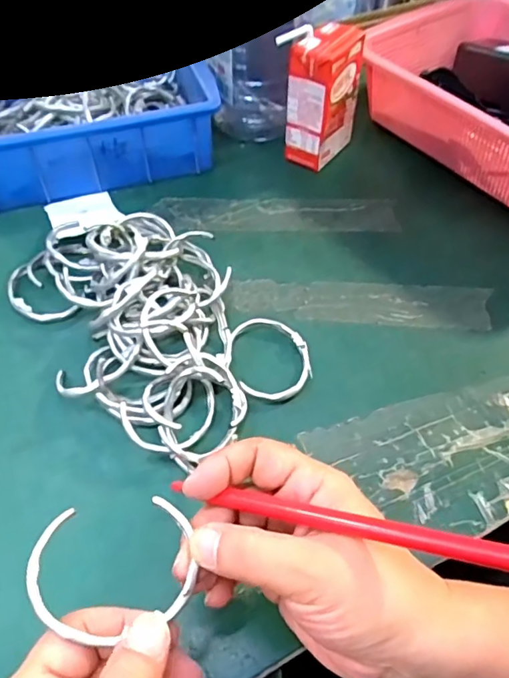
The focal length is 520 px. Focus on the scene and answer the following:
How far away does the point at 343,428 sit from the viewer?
346 millimetres

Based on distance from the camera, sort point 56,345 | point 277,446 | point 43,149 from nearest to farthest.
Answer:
point 277,446, point 56,345, point 43,149

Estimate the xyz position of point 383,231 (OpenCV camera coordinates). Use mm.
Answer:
(113, -94, 456)

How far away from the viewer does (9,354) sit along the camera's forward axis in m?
0.380

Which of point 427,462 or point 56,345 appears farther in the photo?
point 56,345

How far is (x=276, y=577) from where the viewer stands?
20.6cm

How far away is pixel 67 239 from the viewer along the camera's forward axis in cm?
42.9

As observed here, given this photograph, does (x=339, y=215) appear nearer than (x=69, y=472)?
No

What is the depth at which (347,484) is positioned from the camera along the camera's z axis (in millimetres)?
239

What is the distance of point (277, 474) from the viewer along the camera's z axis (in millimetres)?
239

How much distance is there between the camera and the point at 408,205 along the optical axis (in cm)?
47.5

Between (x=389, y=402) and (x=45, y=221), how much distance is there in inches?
12.95

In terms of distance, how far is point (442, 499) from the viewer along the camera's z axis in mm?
317

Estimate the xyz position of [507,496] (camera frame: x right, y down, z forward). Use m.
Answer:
(0.156, 0.097, 0.319)

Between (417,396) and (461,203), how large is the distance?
0.215 metres

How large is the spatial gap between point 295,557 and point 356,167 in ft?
1.333

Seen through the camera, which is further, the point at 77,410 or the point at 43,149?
the point at 43,149

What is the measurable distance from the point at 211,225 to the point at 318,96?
14.5 centimetres

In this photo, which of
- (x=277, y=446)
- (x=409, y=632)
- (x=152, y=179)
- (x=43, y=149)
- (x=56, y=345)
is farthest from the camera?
(x=152, y=179)

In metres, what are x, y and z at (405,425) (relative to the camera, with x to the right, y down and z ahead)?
(0.101, 0.058, 0.346)

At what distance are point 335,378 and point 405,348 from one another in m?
0.059

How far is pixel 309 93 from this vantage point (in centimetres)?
45.7

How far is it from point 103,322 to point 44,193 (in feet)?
0.593
